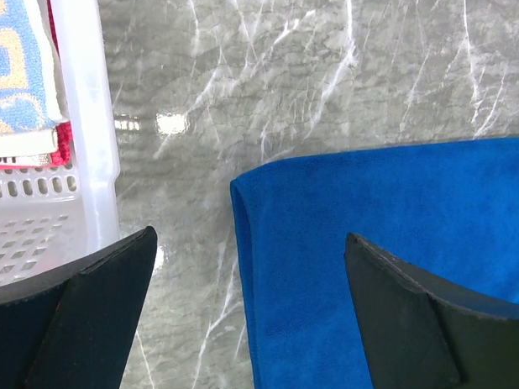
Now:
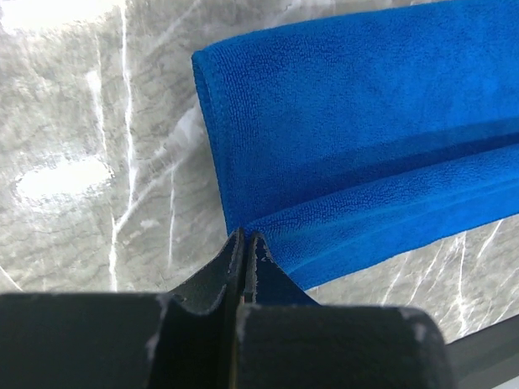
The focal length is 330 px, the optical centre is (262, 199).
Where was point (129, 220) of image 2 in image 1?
[219, 324]
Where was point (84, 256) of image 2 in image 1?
[187, 344]
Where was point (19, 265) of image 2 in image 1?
[150, 344]
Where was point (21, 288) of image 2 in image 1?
[146, 359]
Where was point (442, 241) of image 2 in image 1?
hidden
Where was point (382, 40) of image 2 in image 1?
[377, 239]
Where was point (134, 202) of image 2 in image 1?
[225, 313]
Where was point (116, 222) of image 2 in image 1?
[211, 324]
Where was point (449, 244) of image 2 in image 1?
hidden
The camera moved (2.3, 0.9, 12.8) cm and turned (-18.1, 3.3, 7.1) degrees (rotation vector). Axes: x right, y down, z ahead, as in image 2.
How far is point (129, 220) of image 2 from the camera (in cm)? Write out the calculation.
Same point in image 1: (219, 324)
Lens distortion: small
Without the rotation = (219, 324) rotated by (18.1, -3.3, -7.1) degrees = (212, 220)
Disparity in x = 212 - 129 = 83 px
Pixels from centre = 212 - 262 = -50 px
Depth = (focal length * move right - pixels from centre * move ahead) / disparity = (330 * 2.3 - (-50) * 12.8) / 83 = (759 - (-640)) / 83 = 1399 / 83 = 16.9 cm
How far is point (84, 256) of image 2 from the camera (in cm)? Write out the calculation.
Same point in image 1: (187, 344)
Lens distortion: small
Without the rotation = (187, 344) rotated by (18.1, -3.3, -7.1) degrees = (185, 241)
Disparity in x = 185 - 84 = 101 px
Pixels from centre = 185 - 262 = -77 px
Depth = (focal length * move right - pixels from centre * move ahead) / disparity = (330 * 2.3 - (-77) * 12.8) / 101 = (759 - (-985.6)) / 101 = 1744.6 / 101 = 17.3 cm
